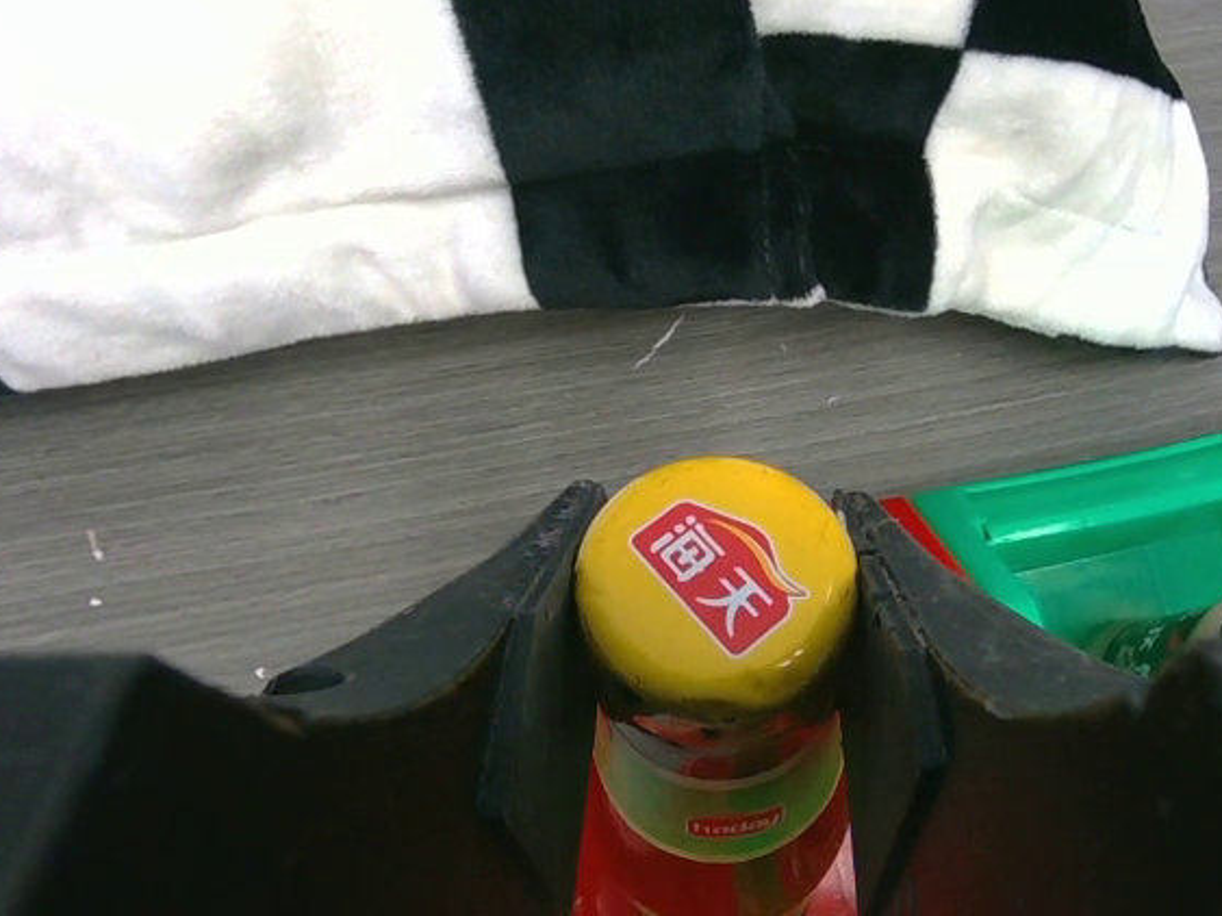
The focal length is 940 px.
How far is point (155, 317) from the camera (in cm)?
24.0
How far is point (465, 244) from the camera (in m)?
0.242
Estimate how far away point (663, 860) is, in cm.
13.4
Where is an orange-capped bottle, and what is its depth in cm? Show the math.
Position in the image: (715, 584)
Edges: (606, 687), (830, 687)
Size in the image = 830 − 606 = 224 px
Physical size ≈ 2.6 cm
Depth = focal length × physical size / size in the image = 940 × 2.6 / 224 = 10.9 cm
